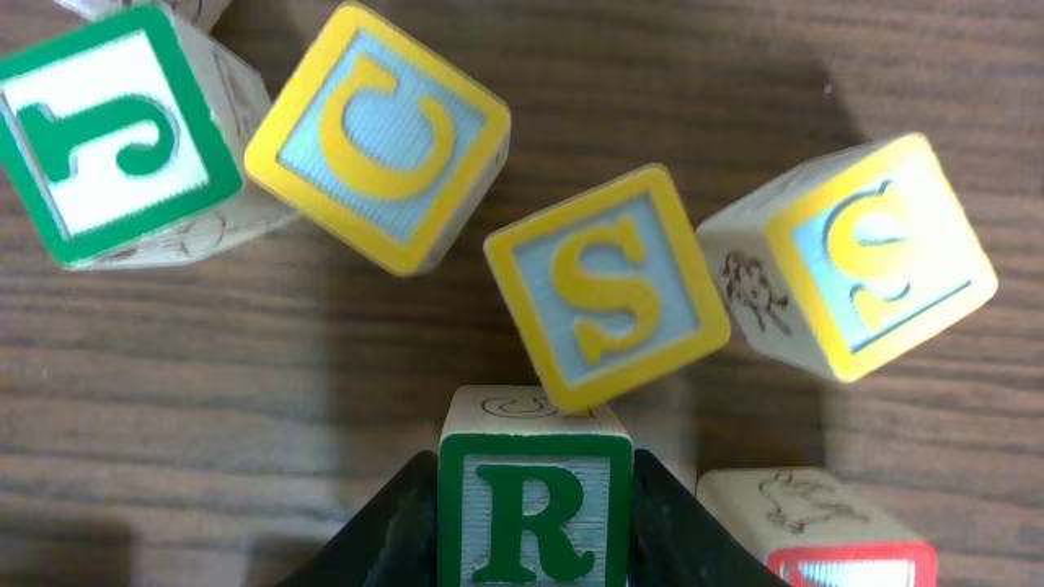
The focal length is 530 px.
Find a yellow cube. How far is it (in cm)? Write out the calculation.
Position in the image: (596, 261)
Edges: (519, 329), (699, 251)
Span in pixels = √((699 - 519)² + (329 - 251)²) = 196 px
Real span ≈ 3.0 cm
Depth = focal length · real span / span in pixels = 530 · 3.0 / 196 = 8.1 cm
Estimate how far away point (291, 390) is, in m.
0.108
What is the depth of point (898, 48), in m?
0.110
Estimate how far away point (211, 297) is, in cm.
10.6
